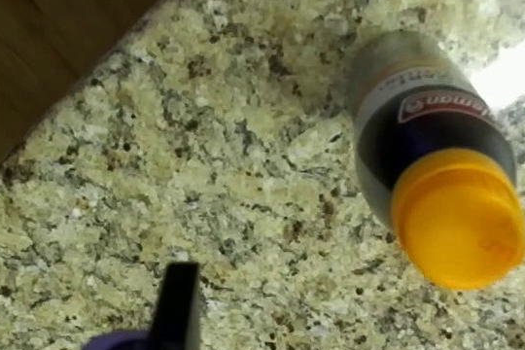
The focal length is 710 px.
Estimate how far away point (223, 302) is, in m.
0.421
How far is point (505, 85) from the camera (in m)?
0.362
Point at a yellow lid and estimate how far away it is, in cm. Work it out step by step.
Position in the image: (456, 213)
Edges: (427, 155), (491, 283)
Apparent span = sqrt((491 - 427)^2 + (283 - 155)^2) = 143 px
Physical span: about 4.2 cm
Distance from the camera = focal length * physical span / apparent span = 710 * 4.2 / 143 = 20.9 cm
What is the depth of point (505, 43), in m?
0.354
